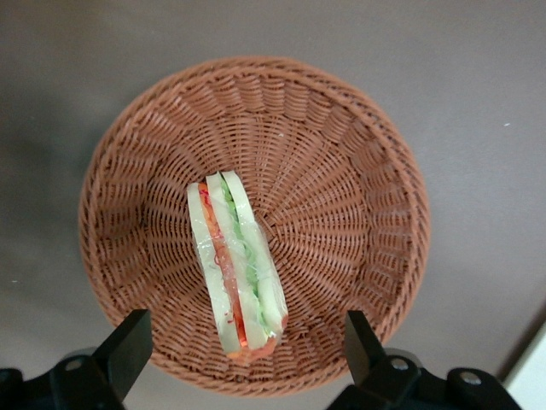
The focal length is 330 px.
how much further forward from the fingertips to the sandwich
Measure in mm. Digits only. 80
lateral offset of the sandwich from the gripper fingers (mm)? left: 14
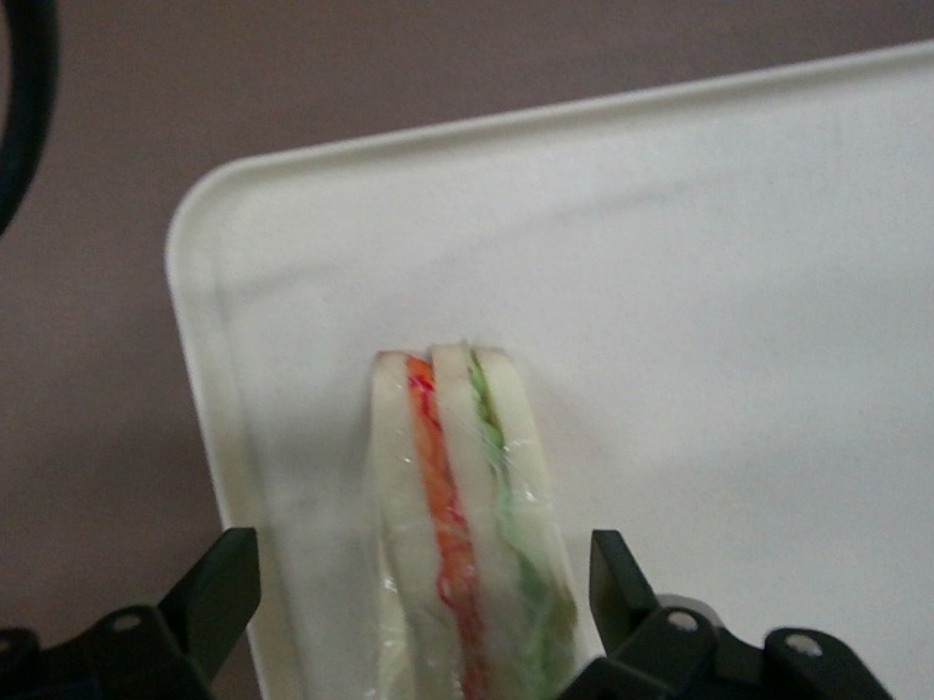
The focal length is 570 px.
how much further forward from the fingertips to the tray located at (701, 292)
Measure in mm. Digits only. 45
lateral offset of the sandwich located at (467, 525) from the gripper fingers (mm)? right: 11
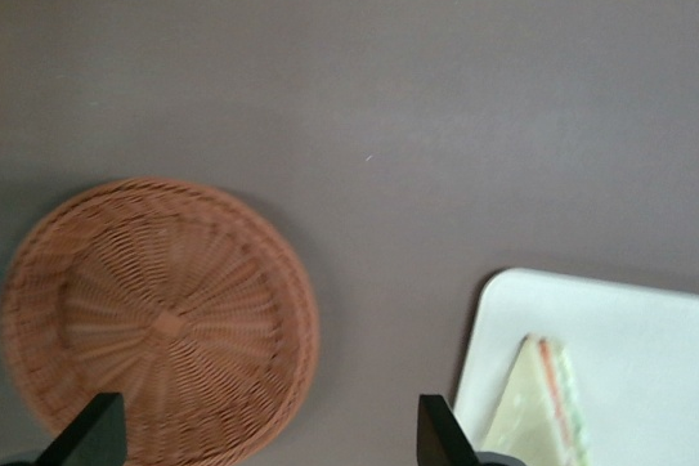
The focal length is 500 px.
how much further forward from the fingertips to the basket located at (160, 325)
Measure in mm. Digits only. 324
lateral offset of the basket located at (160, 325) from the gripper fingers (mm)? left: 137
